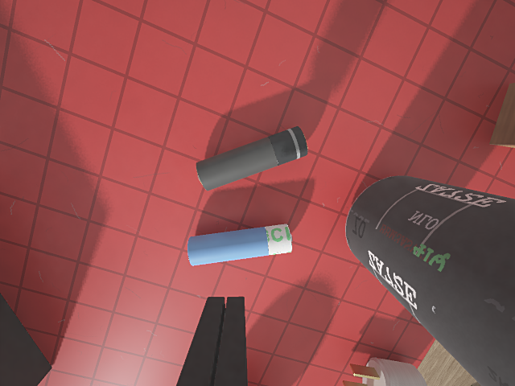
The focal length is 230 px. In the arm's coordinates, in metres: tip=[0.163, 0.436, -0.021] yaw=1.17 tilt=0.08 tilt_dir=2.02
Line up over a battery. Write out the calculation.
Battery: pixel (239, 244)
Spot straight below the gripper: (231, 253)
Offset right in the picture ≈ 0.005 m
Offset up in the picture ≈ 0.012 m
Picture right, in the arm's axes = (cos(yaw), sin(yaw)) = (cos(1.17), sin(1.17)) = (0.390, 0.921)
Picture up, in the arm's axes = (-sin(yaw), cos(yaw)) = (-0.921, 0.390)
Move = offset right × picture right + offset up × picture up = 0.005 × (0.390, 0.921) + 0.012 × (-0.921, 0.390) = (-0.009, 0.009) m
New position = tip + move = (0.163, 0.436) + (-0.009, 0.009) = (0.154, 0.445) m
Length of the move = √((-0.009)² + 0.009²) = 0.013 m
Already lined up (within 0.02 m)? 0.013 < 0.02, so yes
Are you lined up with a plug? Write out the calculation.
Plug: pixel (386, 374)
Spot straight below the gripper: (231, 253)
Offset right in the picture ≈ 0.087 m
Offset up in the picture ≈ -0.070 m
Picture right, in the arm's axes = (cos(yaw), sin(yaw)) = (cos(1.17), sin(1.17)) = (0.390, 0.921)
Picture up, in the arm's axes = (-sin(yaw), cos(yaw)) = (-0.921, 0.390)
Move = offset right × picture right + offset up × picture up = 0.087 × (0.390, 0.921) + (-0.070) × (-0.921, 0.390) = (0.098, 0.053) m
New position = tip + move = (0.163, 0.436) + (0.098, 0.053) = (0.261, 0.489) m
Length of the move = √(0.098² + 0.053²) = 0.111 m
Lined up (within 0.02 m)? 0.111 ≥ 0.02, so no
